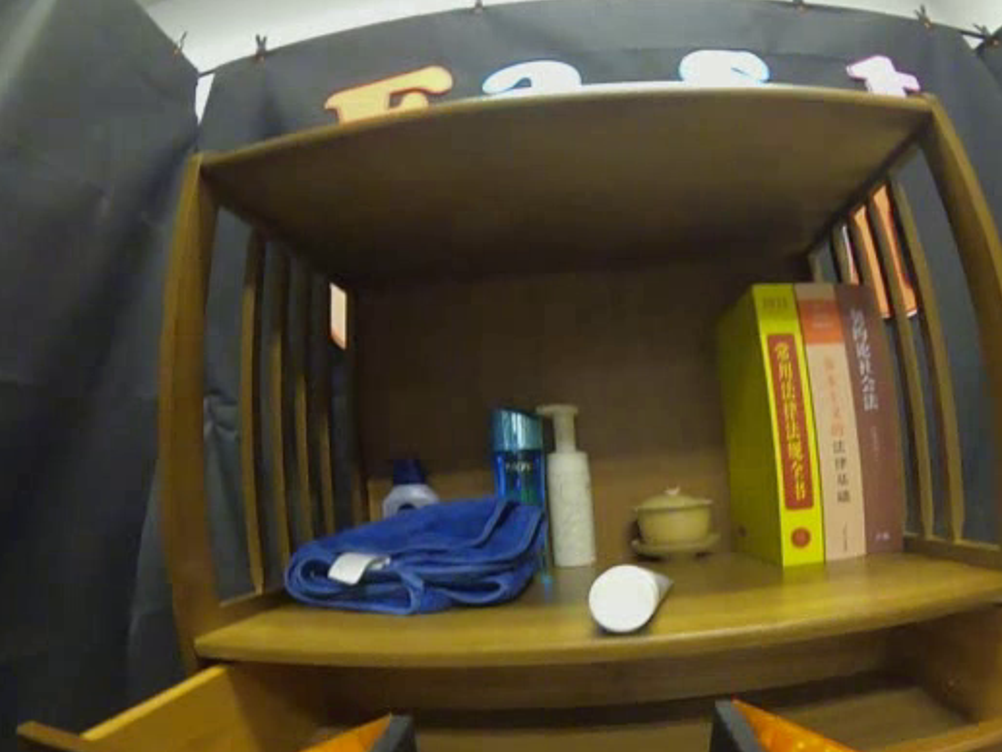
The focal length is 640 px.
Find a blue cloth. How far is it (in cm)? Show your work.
Pixel: (454, 547)
Edge pixels: (286, 575), (536, 544)
Span in pixels = √((536 − 286)² + (575 − 544)²) = 252 px
Real span ≈ 20.1 cm
Distance = focal length × real span ÷ span in pixels = 640 × 20.1 ÷ 252 = 51.0 cm
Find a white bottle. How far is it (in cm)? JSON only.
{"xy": [566, 466], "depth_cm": 64.9}
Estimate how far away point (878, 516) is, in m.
0.500
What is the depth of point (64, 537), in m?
0.736
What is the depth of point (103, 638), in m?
0.775
